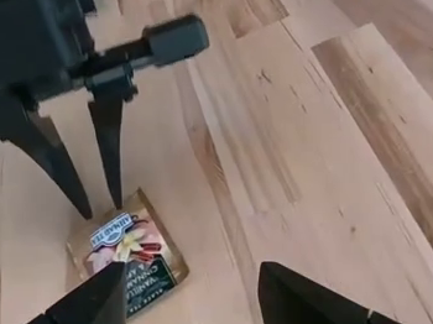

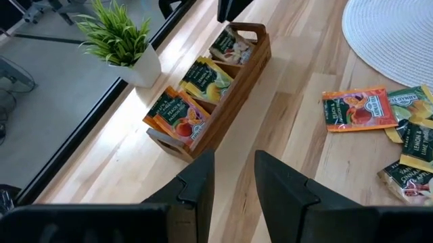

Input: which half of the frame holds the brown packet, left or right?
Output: right
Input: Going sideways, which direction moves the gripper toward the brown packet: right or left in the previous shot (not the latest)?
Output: left
